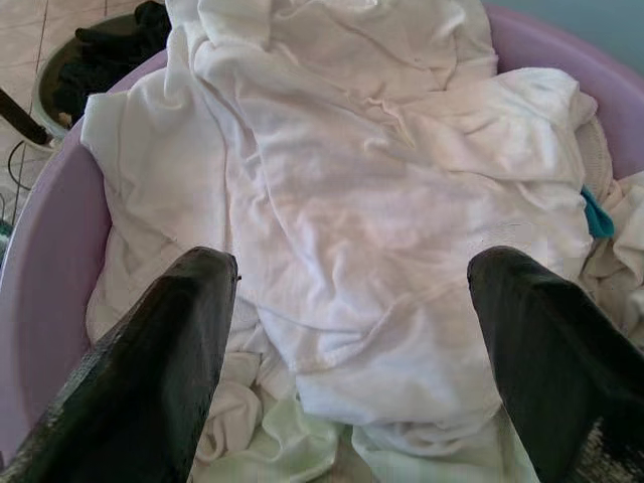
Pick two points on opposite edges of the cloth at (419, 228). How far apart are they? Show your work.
Real size ≈ 24.2 cm
Edges: (113, 228), (587, 228)
Apparent size = 587 - 113 = 474 px
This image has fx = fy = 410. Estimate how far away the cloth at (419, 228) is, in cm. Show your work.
Distance from the camera = focal length * real size / apparent size = 410 * 24.2 / 474 = 20.9 cm
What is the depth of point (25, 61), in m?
1.159
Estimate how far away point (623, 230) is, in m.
0.198
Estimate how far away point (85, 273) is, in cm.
21.8
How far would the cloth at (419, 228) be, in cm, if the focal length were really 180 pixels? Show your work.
Distance from the camera = focal length * real size / apparent size = 180 * 24.2 / 474 = 9.2 cm
